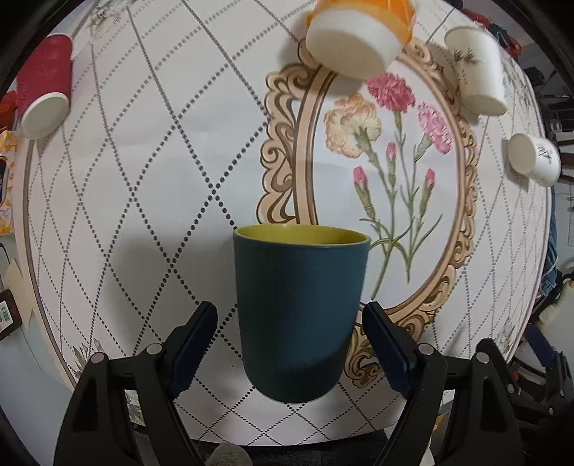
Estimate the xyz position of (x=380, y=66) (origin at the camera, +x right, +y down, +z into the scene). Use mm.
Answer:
(58, -111, 96)

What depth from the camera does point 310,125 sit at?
135 mm

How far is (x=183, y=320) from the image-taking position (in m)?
0.152

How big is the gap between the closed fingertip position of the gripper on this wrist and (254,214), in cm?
5.9

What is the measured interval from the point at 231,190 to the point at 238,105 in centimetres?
6.1

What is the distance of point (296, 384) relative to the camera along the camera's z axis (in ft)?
0.311

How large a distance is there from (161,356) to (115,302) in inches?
5.18

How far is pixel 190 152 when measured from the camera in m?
0.130

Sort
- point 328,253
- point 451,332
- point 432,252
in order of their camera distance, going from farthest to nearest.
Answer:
point 451,332 > point 432,252 > point 328,253

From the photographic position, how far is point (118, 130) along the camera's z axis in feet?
0.389

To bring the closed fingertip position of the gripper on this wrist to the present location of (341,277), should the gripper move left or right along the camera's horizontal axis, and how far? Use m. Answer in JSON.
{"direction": "right", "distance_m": 0.022}

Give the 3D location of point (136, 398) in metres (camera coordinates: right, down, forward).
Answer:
(-0.183, 0.187, 0.164)

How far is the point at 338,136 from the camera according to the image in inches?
5.43

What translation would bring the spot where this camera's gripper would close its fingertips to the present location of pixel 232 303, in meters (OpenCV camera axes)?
(-0.040, 0.010, 0.022)

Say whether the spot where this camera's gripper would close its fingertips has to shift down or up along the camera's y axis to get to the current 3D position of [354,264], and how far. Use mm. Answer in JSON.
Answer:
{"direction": "up", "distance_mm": 25}

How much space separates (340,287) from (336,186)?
0.081 m

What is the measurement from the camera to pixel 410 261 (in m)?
0.160

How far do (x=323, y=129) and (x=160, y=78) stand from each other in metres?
0.137

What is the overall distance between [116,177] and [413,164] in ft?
0.763

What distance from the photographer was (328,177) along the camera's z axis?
0.142 m

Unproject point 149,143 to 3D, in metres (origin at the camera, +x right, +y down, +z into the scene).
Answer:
(-0.101, -0.072, 0.125)

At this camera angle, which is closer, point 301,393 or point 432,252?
point 301,393

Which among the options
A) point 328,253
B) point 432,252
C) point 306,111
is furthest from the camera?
point 432,252

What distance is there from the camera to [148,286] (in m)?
0.144

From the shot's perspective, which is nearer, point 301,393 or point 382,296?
point 301,393

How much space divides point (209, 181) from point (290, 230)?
0.063 metres

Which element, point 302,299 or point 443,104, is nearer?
point 302,299
